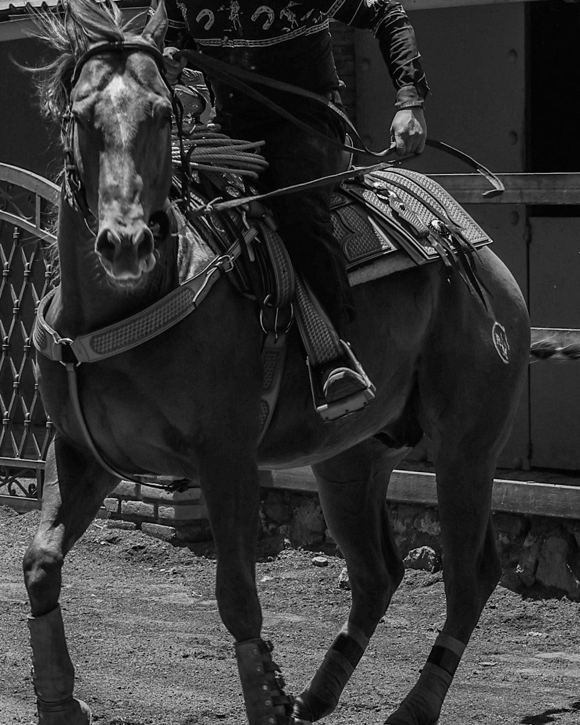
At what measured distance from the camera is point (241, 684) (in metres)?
5.52

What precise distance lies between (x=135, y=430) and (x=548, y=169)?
255 inches

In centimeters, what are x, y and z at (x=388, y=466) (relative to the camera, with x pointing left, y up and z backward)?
(-37, -39, -667)

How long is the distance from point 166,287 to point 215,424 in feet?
1.43

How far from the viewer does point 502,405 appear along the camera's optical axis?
6407 millimetres

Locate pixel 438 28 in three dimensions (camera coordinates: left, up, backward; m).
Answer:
(-0.95, 2.13, -11.18)

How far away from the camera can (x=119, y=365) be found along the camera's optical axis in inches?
203

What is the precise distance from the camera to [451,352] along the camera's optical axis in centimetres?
632

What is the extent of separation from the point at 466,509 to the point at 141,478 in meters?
1.34

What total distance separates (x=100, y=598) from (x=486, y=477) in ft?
9.81

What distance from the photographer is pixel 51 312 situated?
210 inches

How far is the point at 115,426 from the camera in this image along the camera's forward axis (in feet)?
17.2

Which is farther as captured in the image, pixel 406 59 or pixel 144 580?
pixel 144 580

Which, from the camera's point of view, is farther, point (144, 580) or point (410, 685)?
point (144, 580)

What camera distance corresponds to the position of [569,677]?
23.6 ft

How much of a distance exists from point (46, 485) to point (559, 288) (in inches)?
215

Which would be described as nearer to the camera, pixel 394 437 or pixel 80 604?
pixel 394 437

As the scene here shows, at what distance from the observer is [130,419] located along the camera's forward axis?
5.23 metres

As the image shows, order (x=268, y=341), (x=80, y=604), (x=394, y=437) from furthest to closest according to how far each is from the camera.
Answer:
(x=80, y=604), (x=394, y=437), (x=268, y=341)

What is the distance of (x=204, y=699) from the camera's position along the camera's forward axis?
6704 millimetres

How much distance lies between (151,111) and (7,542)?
18.8ft

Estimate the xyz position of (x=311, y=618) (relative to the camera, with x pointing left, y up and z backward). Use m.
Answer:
(-0.10, -1.21, -8.34)

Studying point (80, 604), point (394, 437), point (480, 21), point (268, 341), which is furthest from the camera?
point (480, 21)
